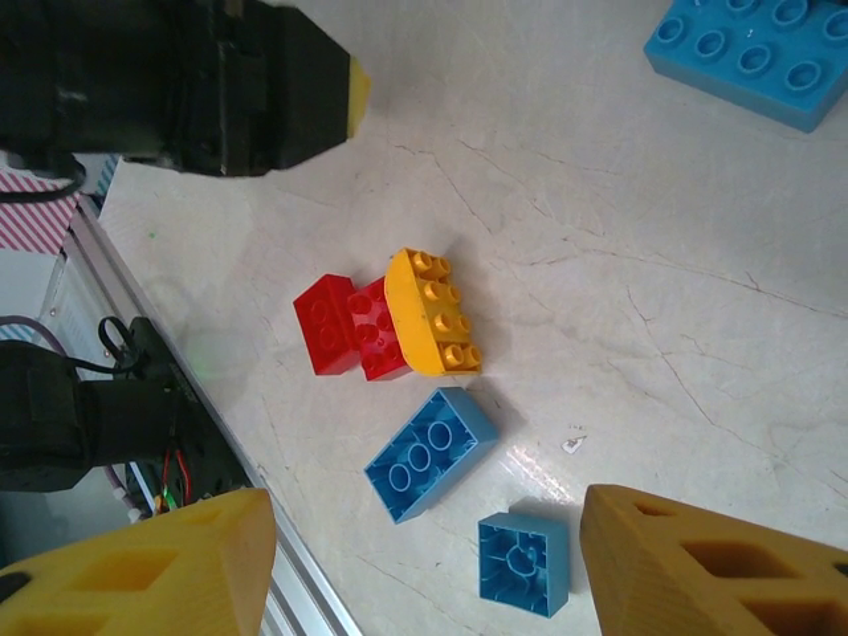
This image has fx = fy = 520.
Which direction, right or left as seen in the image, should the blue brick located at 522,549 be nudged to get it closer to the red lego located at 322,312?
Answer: left
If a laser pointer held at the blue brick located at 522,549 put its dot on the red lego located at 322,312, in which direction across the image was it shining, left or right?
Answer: left
